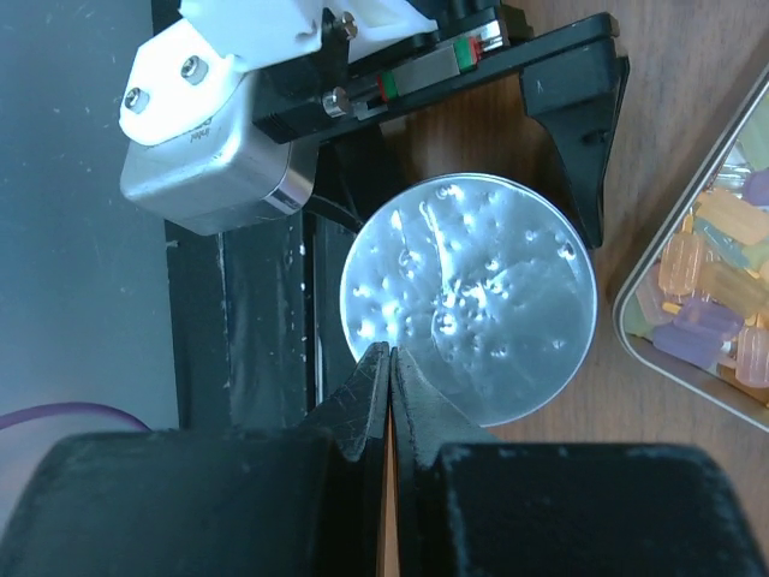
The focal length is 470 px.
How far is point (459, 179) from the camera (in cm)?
15.9
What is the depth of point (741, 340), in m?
0.203
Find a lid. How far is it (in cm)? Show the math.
Pixel: (481, 301)
Endpoints: (361, 230), (586, 351)
Span in pixels = sqrt((586 - 361)^2 + (351 - 230)^2) = 255 px
Physical span: about 8.8 cm
Depth = focal length * physical span / span in pixels = 470 * 8.8 / 255 = 16.2 cm
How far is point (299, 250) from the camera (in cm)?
29.6
